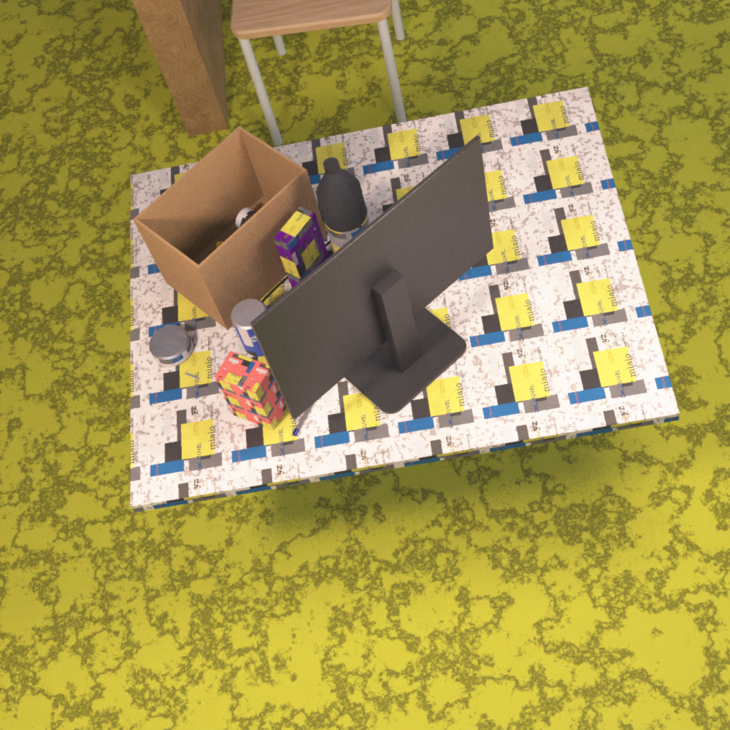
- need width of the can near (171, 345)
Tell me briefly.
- Close to 0.3 feet.
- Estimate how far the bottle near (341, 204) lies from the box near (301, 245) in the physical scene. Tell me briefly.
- Approximately 0.4 feet.
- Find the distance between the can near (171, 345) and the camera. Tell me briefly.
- Roughly 8.1 feet from the viewpoint.
